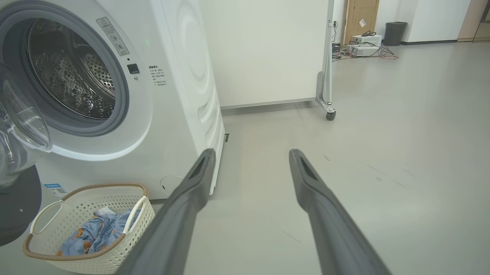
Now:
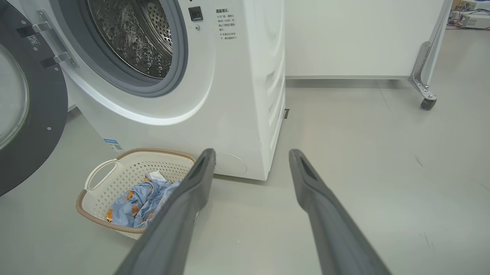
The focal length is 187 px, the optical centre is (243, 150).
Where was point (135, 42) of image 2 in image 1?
[74, 88]
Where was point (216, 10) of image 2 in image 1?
[149, 67]
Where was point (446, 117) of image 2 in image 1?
[344, 124]
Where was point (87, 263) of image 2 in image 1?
out of view
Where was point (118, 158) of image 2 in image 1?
[63, 199]
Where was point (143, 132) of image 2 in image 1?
[88, 169]
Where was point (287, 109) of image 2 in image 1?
[227, 134]
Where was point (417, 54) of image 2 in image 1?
[316, 81]
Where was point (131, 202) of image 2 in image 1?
[83, 238]
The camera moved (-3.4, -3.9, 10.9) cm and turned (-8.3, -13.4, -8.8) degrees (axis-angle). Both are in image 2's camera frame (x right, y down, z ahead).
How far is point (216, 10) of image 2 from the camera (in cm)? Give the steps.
Match in image 1: (149, 67)
Lens distortion: small
With the camera's turn undone = (149, 67) rotated by (8.3, 13.4, 8.8) degrees = (209, 30)
Parallax in y = 30 - 10 = 20 px
Pixels from centre = 30 - 150 = -120 px
Depth = (focal length * move down - pixels from centre * move ahead) / parallax = (187 * (-3.9) - (-120) * 10.9) / 20 = (-729.3 - (-1308)) / 20 = 578.7 / 20 = 28.9 cm
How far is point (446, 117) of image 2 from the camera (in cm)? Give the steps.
Match in image 1: (344, 124)
Lens distortion: too large to triangulate
Depth by eye ≈ 70.5 cm
